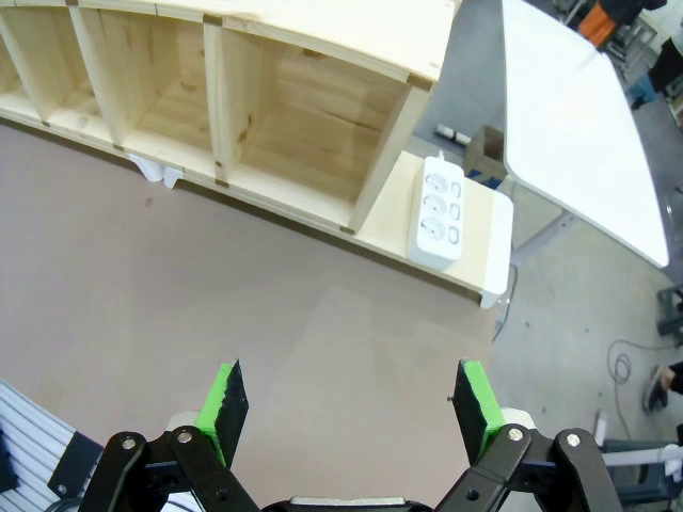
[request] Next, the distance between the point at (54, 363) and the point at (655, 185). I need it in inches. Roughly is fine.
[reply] ~159in
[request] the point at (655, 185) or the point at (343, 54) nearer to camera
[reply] The point at (343, 54)
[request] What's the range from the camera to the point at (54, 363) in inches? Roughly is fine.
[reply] ~17in
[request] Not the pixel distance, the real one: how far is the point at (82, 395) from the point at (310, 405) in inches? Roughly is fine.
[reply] ~13in
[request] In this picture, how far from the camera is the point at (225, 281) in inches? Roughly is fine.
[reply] ~21in
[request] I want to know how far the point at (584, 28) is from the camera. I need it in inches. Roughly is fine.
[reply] ~108in
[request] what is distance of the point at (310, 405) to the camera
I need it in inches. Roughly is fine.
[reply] ~19in
